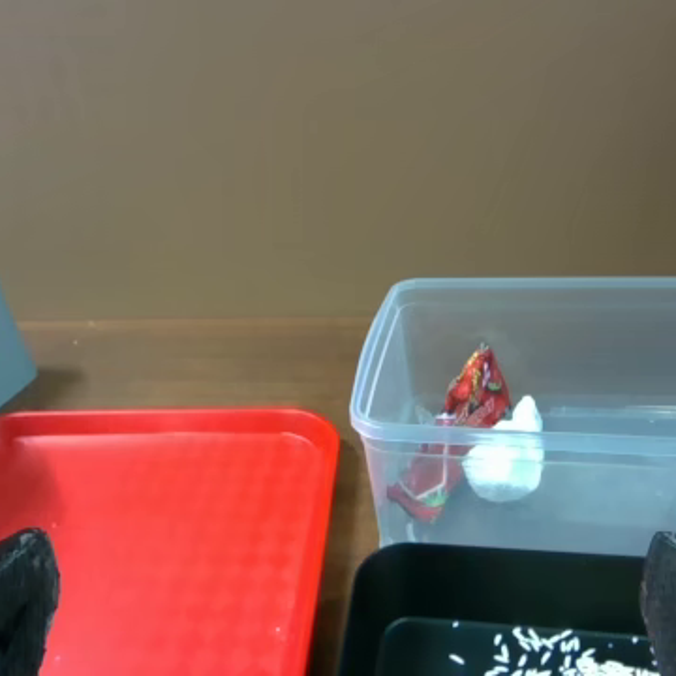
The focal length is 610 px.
Lining up the fingers on the black tray @ (474, 584) means moving them 59 mm right and 157 mm down.
The forward offset of the red tray @ (177, 496) from the gripper's fingertips along the approach axis is 243 mm.
The approach-axis offset between the TCP and the white scrap @ (502, 468) is 144 mm.
From the lens, the black tray @ (474, 584) is about 290 mm away.
